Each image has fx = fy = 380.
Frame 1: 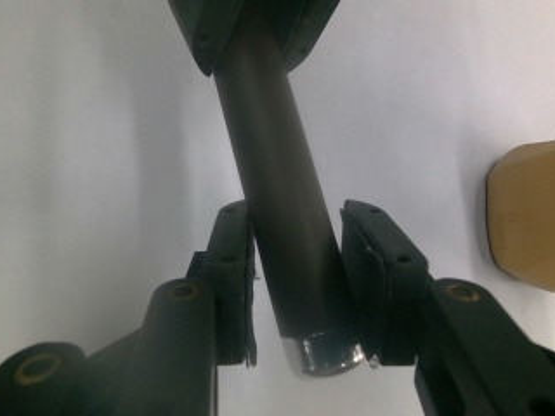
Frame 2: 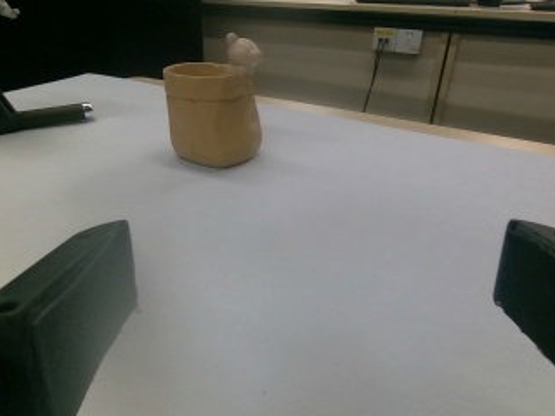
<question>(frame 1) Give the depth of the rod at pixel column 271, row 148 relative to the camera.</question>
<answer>8.3 cm</answer>
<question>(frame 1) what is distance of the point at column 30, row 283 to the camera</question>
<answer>12.5 cm</answer>
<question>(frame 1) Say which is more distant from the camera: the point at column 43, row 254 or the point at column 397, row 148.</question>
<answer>the point at column 397, row 148</answer>
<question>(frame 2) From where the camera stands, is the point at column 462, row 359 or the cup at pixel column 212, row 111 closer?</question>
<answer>the point at column 462, row 359</answer>
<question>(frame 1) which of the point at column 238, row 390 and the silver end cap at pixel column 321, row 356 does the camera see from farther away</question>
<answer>the point at column 238, row 390</answer>
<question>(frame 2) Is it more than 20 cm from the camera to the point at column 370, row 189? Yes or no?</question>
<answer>yes</answer>
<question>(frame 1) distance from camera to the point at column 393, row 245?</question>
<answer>7.7 cm</answer>
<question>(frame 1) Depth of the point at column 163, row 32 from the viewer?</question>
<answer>15.7 cm</answer>
